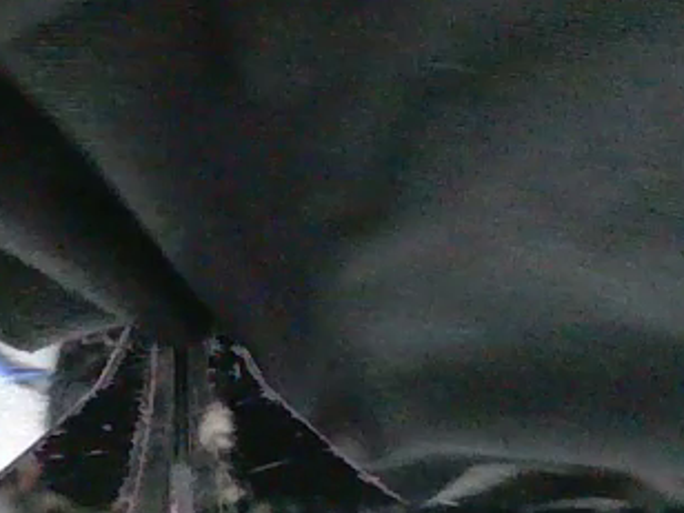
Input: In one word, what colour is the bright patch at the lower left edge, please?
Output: White
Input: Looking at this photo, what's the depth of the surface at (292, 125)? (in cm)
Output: 12.5 cm
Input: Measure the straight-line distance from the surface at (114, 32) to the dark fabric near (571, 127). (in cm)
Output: 6.0 cm
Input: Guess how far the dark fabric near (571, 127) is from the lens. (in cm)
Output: 12.8 cm
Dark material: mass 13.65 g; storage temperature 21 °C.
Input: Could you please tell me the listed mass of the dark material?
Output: 13.65 g
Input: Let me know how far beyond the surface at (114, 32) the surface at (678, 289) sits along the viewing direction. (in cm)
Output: 4.1 cm
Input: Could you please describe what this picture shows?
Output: It is a close-up of dark, softly folded material filling most of the view, with what look like the worn dark jaws of a gripper at the lower left and a small bright white patch at the left edge.
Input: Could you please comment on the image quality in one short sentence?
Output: The image is dim, grainy and rather blurry.
